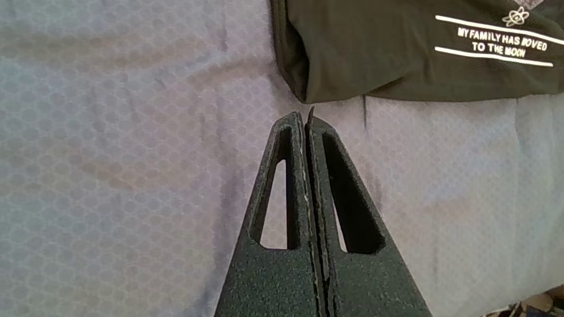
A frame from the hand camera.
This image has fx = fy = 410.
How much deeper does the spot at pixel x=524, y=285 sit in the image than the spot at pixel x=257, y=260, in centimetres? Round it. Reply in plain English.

That's about 37 cm.

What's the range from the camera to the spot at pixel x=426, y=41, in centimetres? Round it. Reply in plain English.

Depth: 32 cm.

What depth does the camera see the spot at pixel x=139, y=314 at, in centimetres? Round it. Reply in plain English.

Maybe 22 cm.

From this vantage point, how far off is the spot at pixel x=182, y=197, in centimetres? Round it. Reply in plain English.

About 23 cm from the camera.

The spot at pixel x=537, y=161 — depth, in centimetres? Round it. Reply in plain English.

Estimated at 42 cm.

